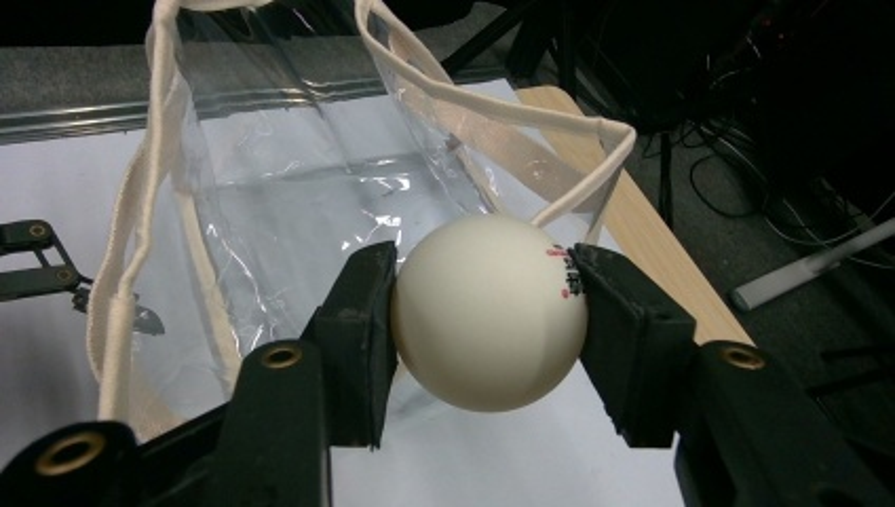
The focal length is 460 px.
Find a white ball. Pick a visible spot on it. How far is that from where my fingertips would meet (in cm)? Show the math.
Where the fingertips would meet: at (482, 279), depth ~ 11.2 cm
White ball: at (488, 309), depth ~ 8.2 cm
Ahead = object depth - fingertip depth = 8.2 - 11.2 = -3.0 cm
Right of the fingertips ~ -0.1 cm
Down from the fingertips ~ 0.3 cm
Total distance = sqrt(ahead**2 + right**2 + down**2) = sqrt((-3.0)**2 + (-0.1)**2 + 0.3**2) = 3.0 cm
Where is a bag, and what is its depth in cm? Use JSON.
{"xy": [294, 167], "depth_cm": 38.3}
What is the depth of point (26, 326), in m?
0.279
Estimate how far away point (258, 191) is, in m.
0.366
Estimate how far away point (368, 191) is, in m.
0.395
